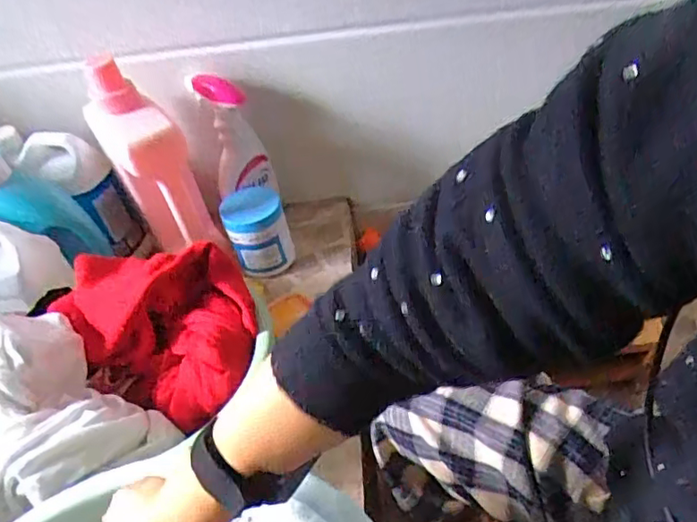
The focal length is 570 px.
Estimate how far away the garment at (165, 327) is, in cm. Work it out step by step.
Edge pixels: (47, 311), (256, 311)
Real size ≈ 24.3 cm
Size in the image = 256 - 47 = 209 px
Depth = focal length · real size / size in the image = 570 · 24.3 / 209 = 66.3 cm
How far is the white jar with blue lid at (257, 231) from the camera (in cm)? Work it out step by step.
Edge pixels: (244, 188), (270, 277)
Real size ≈ 14.0 cm
Size in the image = √((270 - 244)² + (277 - 188)²) = 93 px
Depth = focal length · real size / size in the image = 570 · 14.0 / 93 = 85.8 cm
